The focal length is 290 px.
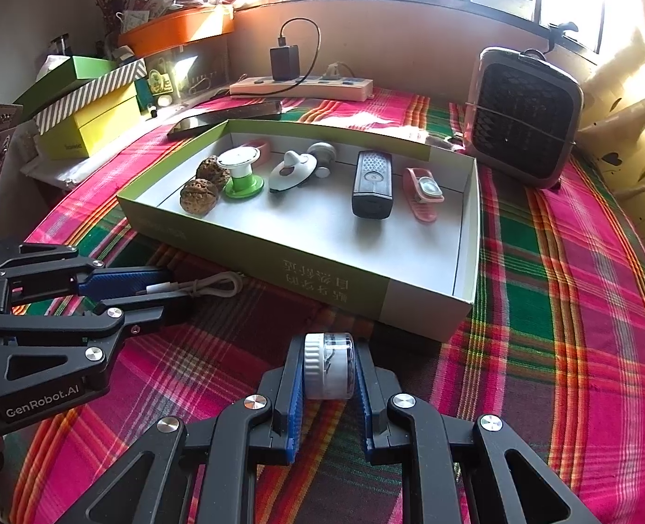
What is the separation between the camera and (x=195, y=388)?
119 mm

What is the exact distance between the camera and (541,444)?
88 mm

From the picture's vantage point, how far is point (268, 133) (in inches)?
9.95

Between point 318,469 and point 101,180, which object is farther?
point 101,180

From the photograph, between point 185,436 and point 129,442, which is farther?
point 129,442

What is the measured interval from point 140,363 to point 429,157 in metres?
0.244

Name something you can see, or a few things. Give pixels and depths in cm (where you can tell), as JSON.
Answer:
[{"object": "black charger", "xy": [284, 61], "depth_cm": 40.1}, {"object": "power strip", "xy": [300, 88], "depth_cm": 40.9}, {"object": "plaid tablecloth", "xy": [575, 334]}, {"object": "small heater", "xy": [522, 115], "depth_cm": 19.2}, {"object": "small round jar", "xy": [329, 365], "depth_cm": 9.7}]

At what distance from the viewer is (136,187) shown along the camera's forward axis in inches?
7.33

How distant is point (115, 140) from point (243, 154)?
40.0 cm

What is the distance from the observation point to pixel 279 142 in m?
0.255

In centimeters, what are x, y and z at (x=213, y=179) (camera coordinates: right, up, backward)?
(-8.6, 6.6, -20.9)

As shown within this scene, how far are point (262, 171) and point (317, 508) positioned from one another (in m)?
0.243

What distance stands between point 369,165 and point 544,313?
158 mm

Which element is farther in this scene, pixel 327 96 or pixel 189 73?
pixel 189 73

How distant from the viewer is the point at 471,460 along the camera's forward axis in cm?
5.8

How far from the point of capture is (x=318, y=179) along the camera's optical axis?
0.748ft

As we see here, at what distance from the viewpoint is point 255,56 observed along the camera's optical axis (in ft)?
1.761

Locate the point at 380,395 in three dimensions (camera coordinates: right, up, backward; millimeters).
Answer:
(17, -40, -78)
